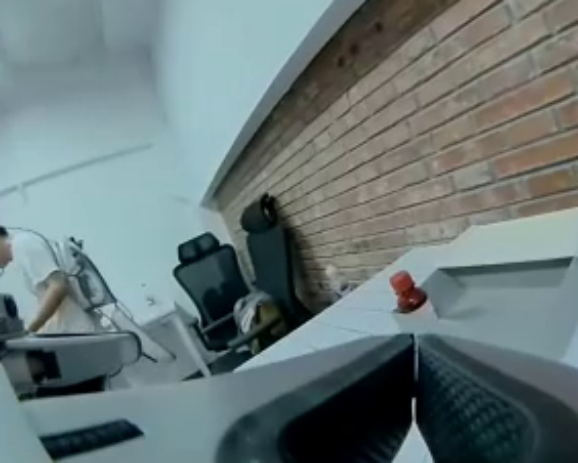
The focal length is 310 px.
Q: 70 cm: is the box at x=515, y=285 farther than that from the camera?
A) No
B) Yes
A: A
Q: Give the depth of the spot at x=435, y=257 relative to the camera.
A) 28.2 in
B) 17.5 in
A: A
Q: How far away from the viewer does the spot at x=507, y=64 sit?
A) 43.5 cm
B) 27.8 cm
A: A
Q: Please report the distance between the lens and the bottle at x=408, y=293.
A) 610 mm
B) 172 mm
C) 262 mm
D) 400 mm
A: D
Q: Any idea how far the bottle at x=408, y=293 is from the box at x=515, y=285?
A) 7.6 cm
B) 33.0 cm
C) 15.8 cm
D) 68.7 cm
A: C
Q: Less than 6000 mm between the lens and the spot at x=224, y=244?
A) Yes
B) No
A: A
